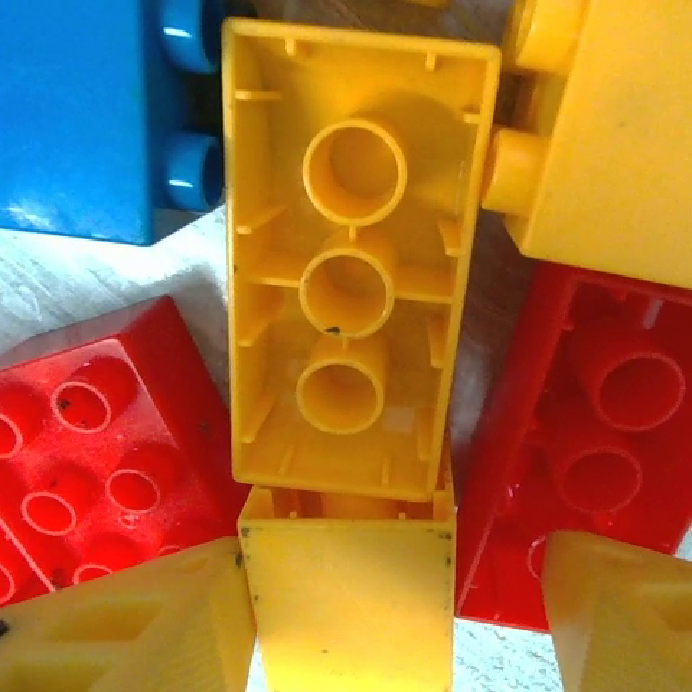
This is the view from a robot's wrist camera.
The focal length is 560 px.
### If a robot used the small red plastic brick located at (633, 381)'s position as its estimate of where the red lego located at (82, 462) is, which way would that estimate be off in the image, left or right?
right

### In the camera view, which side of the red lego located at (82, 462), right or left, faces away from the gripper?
left

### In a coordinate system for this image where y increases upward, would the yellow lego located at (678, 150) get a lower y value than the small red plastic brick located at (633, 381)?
no

